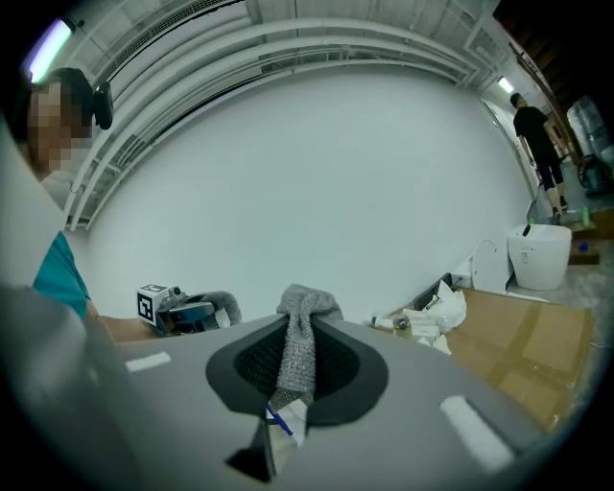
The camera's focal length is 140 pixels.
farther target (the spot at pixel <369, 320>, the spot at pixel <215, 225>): The spot at pixel <215, 225>
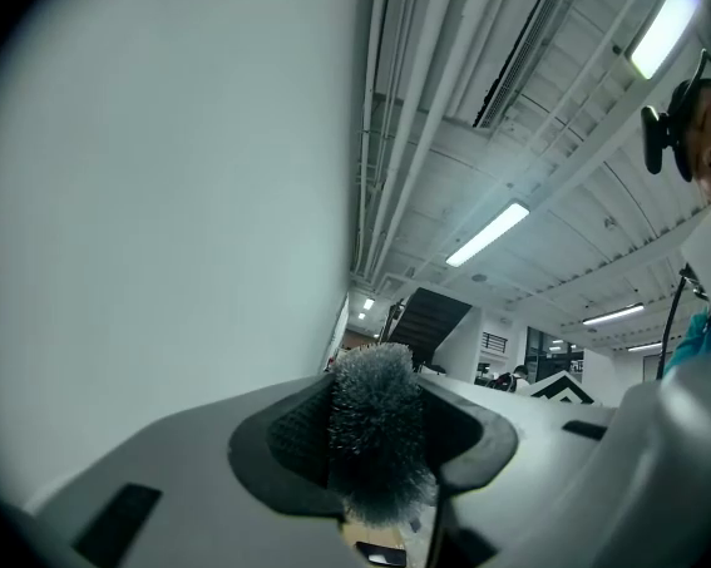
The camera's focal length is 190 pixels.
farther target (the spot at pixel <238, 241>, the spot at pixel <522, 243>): The spot at pixel <522, 243>
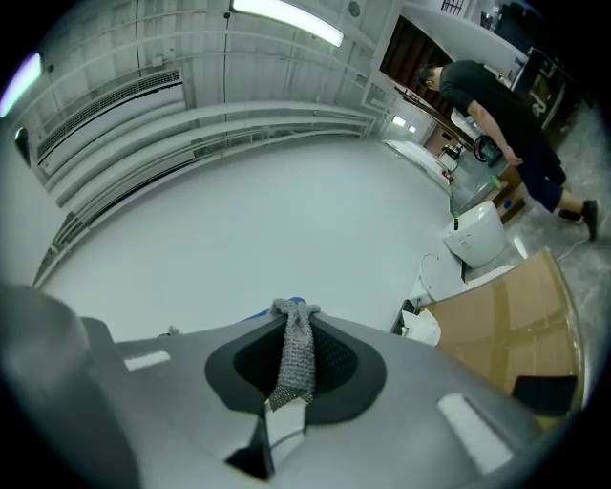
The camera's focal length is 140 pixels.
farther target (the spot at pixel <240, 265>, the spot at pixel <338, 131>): The spot at pixel <338, 131>
